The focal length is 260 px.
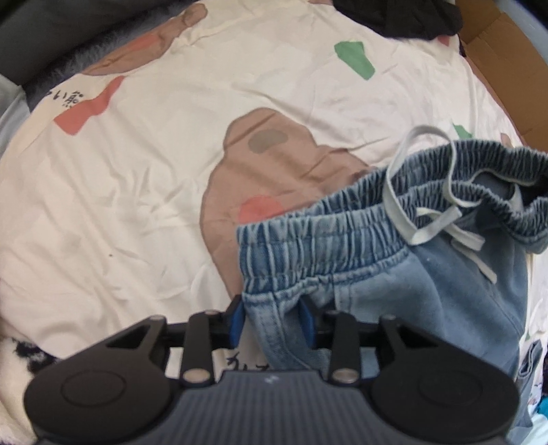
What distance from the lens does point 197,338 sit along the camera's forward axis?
75 millimetres

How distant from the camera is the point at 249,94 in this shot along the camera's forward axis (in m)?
0.18

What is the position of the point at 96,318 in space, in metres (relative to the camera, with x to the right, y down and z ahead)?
(-0.133, 0.059, 0.147)

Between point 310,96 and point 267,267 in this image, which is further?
point 310,96

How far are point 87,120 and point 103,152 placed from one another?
0.152 ft

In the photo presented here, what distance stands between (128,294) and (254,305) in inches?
3.63

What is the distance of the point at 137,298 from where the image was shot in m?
0.15

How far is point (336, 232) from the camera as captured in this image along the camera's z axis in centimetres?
12.6

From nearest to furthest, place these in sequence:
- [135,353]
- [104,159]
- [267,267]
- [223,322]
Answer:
[135,353]
[223,322]
[267,267]
[104,159]

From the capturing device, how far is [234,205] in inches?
6.74

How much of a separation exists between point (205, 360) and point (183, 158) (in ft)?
0.49

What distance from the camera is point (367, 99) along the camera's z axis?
0.714ft

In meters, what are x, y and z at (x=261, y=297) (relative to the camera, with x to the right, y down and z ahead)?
(-0.006, 0.029, 0.124)

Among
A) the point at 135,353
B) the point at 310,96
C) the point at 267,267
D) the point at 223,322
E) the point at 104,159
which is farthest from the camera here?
the point at 310,96

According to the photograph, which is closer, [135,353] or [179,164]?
[135,353]

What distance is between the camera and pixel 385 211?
0.432 ft

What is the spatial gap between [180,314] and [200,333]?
0.08 meters

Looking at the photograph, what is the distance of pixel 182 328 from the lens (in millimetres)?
87

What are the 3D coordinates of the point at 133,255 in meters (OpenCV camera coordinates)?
(-0.095, 0.010, 0.152)

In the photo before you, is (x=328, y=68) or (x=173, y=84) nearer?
(x=173, y=84)

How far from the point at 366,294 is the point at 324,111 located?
6.47 inches

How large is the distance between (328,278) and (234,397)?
3.57 inches

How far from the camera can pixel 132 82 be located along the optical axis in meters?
0.17
